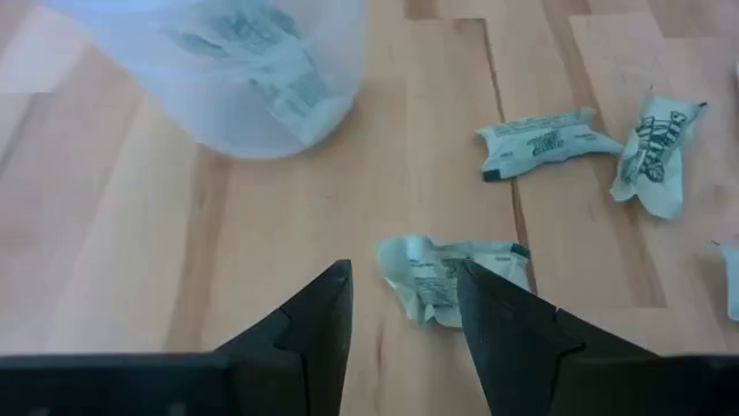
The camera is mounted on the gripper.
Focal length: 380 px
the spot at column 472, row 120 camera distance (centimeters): 16.7
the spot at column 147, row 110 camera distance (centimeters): 18.0
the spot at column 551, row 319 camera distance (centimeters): 7.0
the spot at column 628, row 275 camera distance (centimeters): 13.2
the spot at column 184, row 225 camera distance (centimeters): 15.0
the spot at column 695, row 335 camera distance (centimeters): 12.2
